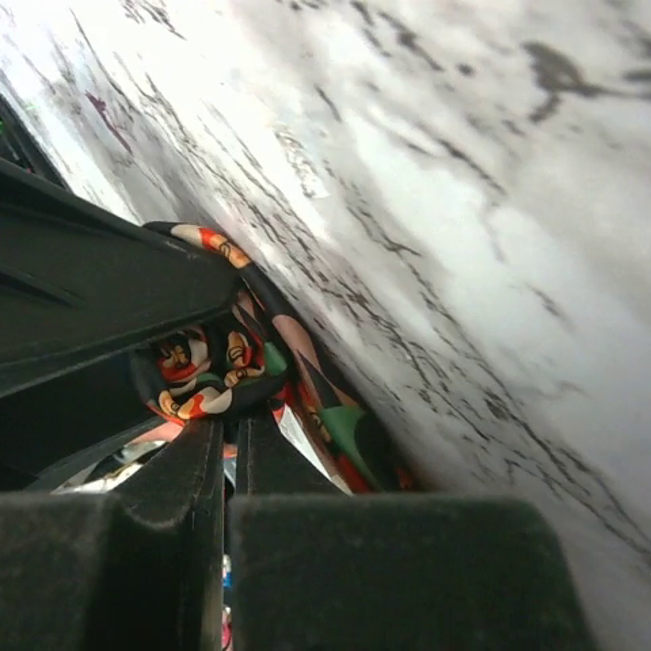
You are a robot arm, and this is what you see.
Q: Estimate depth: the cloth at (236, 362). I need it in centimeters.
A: 13.3 centimeters.
